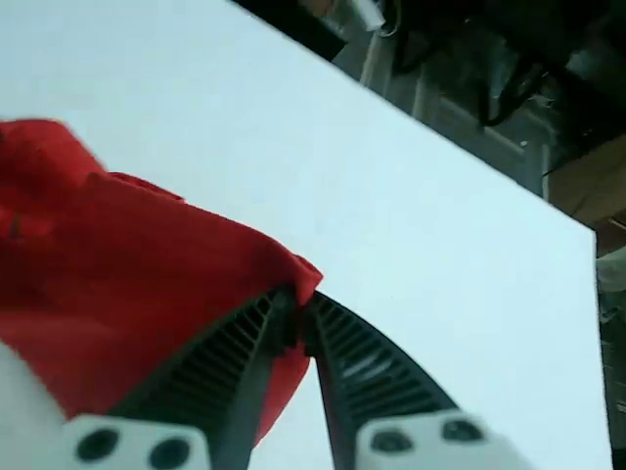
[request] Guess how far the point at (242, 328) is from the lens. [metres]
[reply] 0.113 m
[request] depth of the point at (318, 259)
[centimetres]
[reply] 37.5 cm
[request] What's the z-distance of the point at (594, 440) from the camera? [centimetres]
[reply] 44.7 cm
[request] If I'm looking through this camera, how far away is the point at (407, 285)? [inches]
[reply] 16.1 in
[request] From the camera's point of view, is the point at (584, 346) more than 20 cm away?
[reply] yes
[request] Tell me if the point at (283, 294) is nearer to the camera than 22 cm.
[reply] yes
